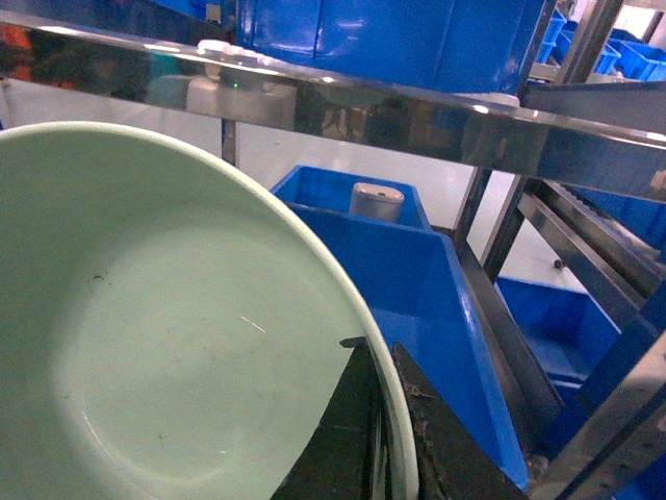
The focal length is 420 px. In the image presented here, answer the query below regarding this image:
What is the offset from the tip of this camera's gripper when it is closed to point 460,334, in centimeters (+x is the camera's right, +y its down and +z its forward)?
(13.1, 6.6, 38.6)

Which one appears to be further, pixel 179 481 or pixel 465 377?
pixel 465 377

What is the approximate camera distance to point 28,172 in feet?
0.266

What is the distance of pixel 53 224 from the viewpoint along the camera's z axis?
3.96 inches

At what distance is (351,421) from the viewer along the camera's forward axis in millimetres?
71

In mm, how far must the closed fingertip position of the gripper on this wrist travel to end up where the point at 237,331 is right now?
38

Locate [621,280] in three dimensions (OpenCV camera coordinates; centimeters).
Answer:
(42.1, 3.3, 62.3)

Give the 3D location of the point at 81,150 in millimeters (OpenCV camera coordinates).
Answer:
(-47, -20, 75)

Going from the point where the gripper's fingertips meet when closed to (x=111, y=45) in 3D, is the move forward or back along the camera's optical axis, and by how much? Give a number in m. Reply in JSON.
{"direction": "forward", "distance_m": 0.156}

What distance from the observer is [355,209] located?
1.080 meters

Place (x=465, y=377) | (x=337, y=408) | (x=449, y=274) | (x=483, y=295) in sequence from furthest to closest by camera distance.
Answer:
1. (x=483, y=295)
2. (x=449, y=274)
3. (x=465, y=377)
4. (x=337, y=408)

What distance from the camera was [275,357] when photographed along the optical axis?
4.32 inches

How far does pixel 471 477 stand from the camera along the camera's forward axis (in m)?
0.062

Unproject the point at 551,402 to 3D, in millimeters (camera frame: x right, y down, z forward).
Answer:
(294, 201, 581)

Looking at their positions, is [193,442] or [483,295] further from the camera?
[483,295]

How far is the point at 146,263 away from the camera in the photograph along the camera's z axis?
0.111 m

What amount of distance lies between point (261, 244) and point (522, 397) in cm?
65.2

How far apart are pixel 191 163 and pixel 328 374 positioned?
59mm

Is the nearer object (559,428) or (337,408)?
(337,408)

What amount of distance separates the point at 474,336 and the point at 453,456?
0.417 m

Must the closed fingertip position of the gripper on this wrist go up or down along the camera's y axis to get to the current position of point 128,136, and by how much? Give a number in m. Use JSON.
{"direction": "up", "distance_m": 0.043}

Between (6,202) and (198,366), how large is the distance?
0.059 m

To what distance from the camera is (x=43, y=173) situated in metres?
0.082

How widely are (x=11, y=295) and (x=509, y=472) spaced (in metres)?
0.327

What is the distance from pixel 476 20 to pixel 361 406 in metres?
0.599

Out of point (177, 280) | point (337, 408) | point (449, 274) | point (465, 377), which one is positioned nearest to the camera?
point (337, 408)

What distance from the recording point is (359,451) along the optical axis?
66mm
